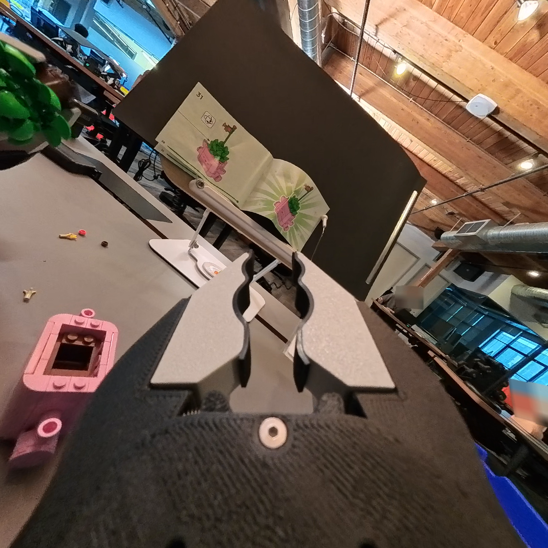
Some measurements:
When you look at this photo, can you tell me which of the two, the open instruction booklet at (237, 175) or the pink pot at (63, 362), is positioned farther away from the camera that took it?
open instruction booklet
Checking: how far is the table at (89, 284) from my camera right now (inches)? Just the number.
9.4
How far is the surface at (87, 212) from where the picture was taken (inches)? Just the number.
13.7
